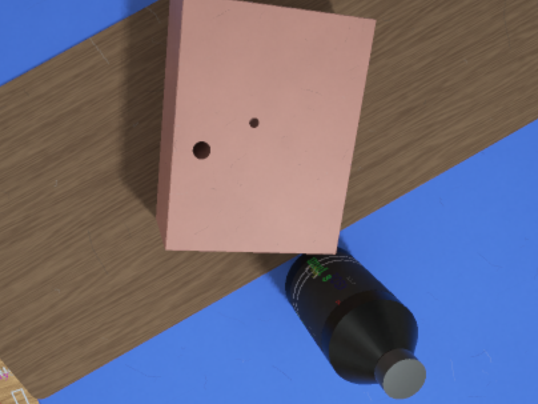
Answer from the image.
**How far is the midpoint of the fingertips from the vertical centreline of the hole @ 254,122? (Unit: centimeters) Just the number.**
5.6

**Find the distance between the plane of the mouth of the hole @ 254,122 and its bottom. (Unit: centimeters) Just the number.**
0.7

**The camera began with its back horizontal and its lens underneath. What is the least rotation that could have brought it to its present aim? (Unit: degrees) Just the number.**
23

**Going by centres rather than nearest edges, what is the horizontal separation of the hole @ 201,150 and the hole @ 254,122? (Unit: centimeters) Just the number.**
3.8

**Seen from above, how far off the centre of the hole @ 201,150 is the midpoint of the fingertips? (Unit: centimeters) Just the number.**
1.8

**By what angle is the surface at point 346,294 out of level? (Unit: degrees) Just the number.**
90

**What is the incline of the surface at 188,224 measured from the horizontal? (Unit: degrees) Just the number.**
0

